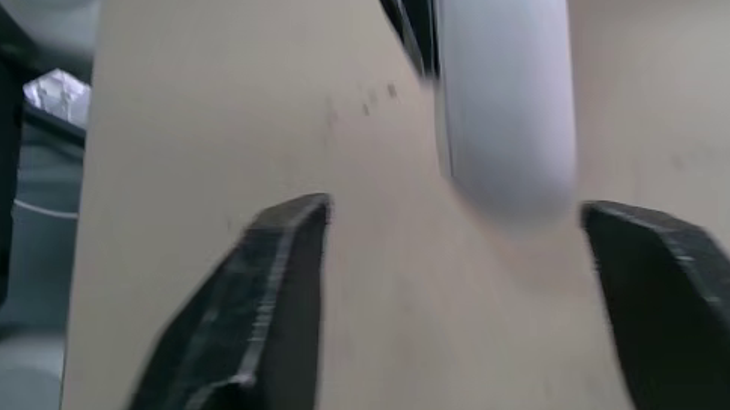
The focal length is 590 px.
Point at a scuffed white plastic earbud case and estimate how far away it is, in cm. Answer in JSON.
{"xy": [503, 5], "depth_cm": 8.9}
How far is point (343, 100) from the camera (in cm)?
16.1
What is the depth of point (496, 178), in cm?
9.0
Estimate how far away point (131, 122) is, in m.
0.160
